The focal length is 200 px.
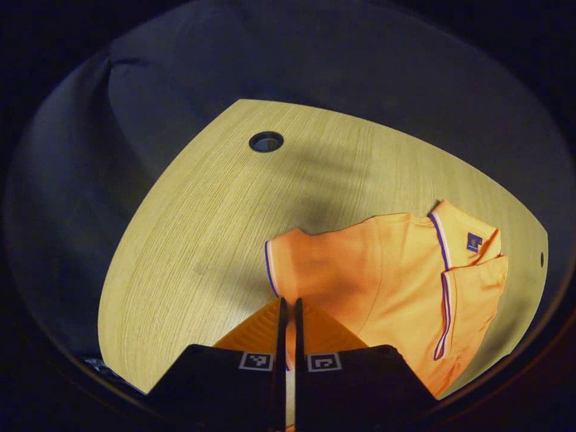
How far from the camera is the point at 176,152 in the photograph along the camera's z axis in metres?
0.492

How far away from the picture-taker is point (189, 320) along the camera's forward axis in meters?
0.181

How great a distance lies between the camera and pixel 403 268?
0.187 meters

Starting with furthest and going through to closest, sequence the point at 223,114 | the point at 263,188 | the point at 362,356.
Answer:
the point at 223,114, the point at 263,188, the point at 362,356

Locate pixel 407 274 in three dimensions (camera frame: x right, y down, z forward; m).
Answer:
(0.139, 0.077, 0.183)

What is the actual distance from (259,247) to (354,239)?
0.111 meters

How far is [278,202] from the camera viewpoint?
245mm

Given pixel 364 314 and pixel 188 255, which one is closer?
pixel 364 314

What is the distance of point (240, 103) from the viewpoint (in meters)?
0.375

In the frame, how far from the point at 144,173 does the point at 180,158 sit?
28.1 centimetres

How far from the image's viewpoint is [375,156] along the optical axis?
0.898 feet

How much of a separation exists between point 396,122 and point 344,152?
0.527ft

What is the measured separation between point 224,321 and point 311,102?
1.510 ft

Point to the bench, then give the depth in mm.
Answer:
(207,240), 227 mm

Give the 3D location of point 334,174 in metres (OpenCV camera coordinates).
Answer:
(0.066, -0.067, 0.261)

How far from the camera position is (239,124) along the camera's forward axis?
0.332 metres

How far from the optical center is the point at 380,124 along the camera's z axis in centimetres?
31.2

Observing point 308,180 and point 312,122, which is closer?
point 308,180
